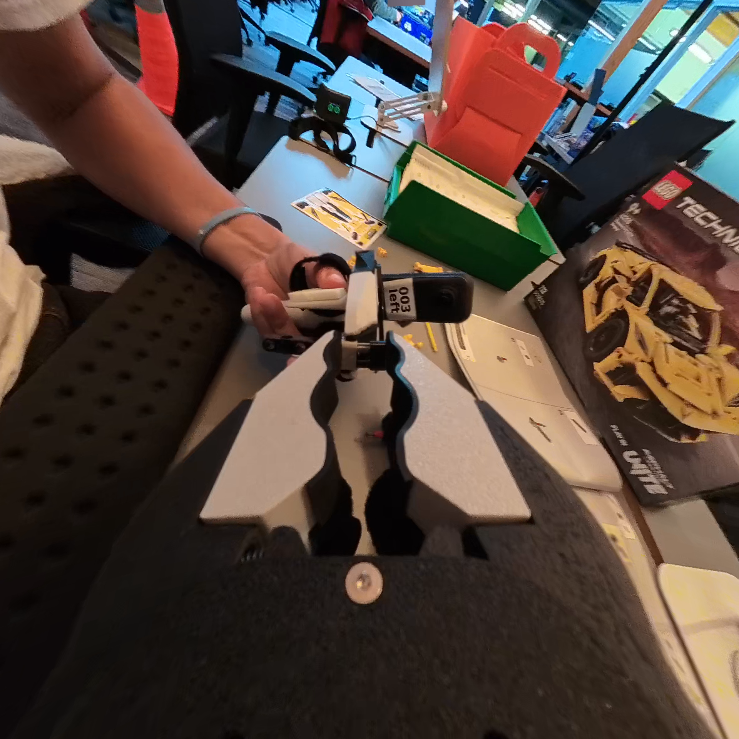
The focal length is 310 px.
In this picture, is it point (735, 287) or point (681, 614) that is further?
point (735, 287)

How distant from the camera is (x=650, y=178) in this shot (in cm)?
97.6

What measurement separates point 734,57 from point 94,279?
673.0cm

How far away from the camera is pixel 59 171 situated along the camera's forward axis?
0.342 m

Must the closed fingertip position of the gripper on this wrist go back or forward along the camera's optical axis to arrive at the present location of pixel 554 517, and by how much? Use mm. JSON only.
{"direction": "back", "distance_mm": 89}

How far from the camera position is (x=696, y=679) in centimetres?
28.1

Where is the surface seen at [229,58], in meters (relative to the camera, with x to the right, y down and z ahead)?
(-0.327, -0.728, 0.726)

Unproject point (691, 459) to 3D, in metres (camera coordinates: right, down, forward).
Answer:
(0.368, 0.103, 0.354)

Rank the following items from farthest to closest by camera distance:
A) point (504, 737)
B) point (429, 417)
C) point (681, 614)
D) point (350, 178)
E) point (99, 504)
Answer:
point (350, 178)
point (681, 614)
point (99, 504)
point (429, 417)
point (504, 737)

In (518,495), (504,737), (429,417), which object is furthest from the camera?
(429,417)

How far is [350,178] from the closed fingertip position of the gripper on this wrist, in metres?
0.604

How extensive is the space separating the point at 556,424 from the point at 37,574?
0.477 metres

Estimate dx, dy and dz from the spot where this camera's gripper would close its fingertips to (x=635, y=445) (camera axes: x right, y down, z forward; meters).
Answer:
(0.347, 0.114, 0.252)

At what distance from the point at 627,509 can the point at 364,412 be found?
1.151ft

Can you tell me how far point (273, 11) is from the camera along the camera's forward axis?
12.422 feet

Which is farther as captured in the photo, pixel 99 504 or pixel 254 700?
pixel 99 504

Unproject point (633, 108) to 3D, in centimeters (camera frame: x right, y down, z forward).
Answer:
(364.6, -360.9, 428.4)

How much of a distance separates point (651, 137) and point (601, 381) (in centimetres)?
121.3

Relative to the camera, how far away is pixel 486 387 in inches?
15.58

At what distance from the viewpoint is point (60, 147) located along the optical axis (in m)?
0.299

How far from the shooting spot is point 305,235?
0.453m

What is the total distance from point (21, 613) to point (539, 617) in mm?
227

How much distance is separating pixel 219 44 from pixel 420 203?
92.4 centimetres

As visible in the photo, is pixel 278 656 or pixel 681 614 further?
pixel 681 614

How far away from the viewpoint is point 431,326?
44.3cm

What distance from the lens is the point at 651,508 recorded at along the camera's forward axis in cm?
39.6

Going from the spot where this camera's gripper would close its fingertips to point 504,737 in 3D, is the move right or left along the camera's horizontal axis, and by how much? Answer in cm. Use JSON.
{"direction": "right", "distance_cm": 1.7}
